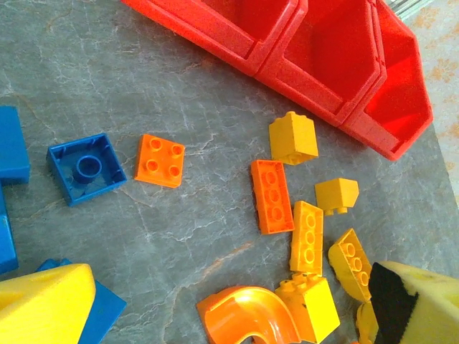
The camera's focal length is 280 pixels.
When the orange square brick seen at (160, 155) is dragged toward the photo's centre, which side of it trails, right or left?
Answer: Left
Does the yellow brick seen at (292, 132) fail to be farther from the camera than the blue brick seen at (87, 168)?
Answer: No
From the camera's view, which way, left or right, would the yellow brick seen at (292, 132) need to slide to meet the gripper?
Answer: Left
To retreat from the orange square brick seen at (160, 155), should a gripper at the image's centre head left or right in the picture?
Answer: Right
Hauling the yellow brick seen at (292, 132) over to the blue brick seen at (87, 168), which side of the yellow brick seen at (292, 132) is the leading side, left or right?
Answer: Left
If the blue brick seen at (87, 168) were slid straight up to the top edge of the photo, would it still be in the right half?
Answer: No
